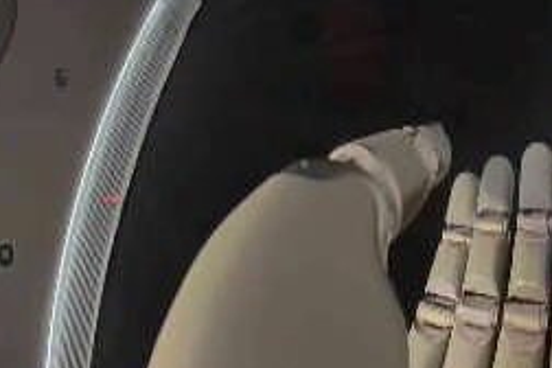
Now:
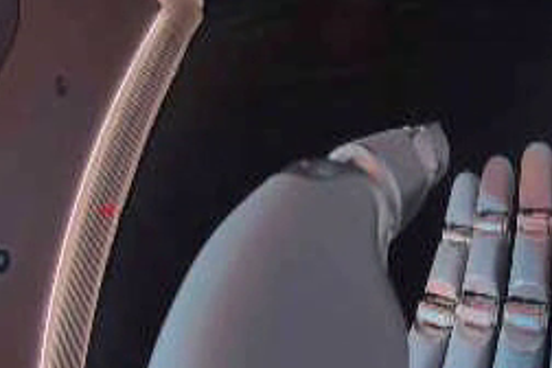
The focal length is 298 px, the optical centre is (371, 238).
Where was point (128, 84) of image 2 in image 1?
[127, 73]
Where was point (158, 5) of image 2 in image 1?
out of view
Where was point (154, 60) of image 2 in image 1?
[153, 48]
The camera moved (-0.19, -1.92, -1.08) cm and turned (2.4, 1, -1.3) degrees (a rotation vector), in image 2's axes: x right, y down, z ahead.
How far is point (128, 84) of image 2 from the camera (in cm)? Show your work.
Same point in image 1: (127, 73)
Lens distortion: too large to triangulate
Depth ≈ 111.0 cm
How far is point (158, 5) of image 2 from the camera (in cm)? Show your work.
Same point in image 1: out of view, so can't triangulate
Depth ≈ 119.1 cm
